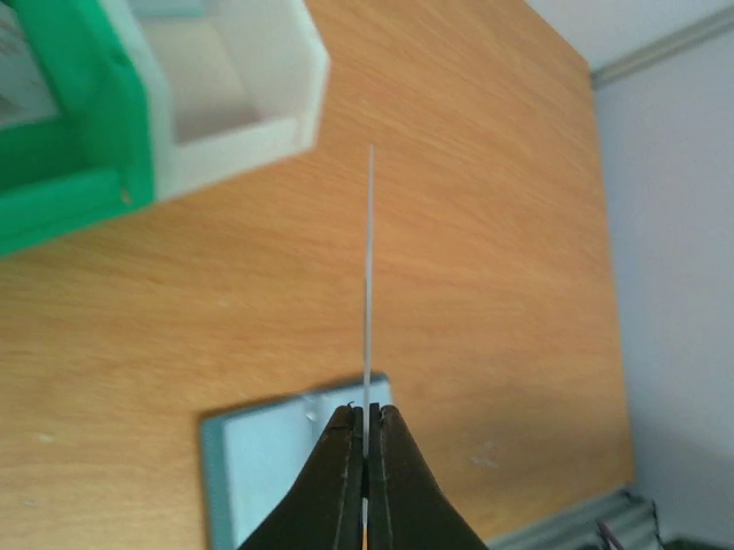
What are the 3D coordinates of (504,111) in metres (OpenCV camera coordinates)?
(0.180, -0.204, 0.571)

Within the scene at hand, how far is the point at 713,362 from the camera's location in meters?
0.63

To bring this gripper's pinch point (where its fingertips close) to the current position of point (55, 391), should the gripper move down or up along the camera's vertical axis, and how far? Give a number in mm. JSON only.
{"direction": "down", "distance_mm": 27}

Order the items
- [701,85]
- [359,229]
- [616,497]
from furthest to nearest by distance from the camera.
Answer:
[701,85], [616,497], [359,229]

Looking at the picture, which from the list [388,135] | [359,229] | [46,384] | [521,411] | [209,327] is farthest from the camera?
[521,411]

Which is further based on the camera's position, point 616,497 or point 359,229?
point 616,497

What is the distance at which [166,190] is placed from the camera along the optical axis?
245 millimetres

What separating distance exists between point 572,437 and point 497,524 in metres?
0.18

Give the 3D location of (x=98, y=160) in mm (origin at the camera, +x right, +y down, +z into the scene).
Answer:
(-142, -59, 239)

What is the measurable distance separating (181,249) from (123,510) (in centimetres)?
14.8

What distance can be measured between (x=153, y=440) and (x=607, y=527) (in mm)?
572

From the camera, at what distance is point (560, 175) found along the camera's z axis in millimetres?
650

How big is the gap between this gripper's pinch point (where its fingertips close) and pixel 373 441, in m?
0.02

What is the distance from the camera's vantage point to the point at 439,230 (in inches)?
17.62

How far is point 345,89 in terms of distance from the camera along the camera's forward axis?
1.291ft

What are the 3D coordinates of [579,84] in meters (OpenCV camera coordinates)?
(0.369, -0.320, 0.759)

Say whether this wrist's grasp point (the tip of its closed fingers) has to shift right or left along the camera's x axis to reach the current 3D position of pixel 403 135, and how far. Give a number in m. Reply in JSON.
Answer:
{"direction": "right", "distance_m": 0.038}

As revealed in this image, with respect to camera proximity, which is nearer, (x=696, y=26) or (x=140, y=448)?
(x=140, y=448)

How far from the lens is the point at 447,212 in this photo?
1.512 feet

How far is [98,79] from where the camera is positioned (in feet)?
0.67

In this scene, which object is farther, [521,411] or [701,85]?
[701,85]

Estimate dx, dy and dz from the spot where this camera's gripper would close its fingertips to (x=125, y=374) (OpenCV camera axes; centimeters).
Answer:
(-13.3, 2.3, 15.2)

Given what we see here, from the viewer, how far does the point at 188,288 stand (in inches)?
10.93

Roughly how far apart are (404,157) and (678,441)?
593 millimetres

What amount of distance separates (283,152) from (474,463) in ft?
1.09

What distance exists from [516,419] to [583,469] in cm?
16.2

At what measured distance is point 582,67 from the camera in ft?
2.56
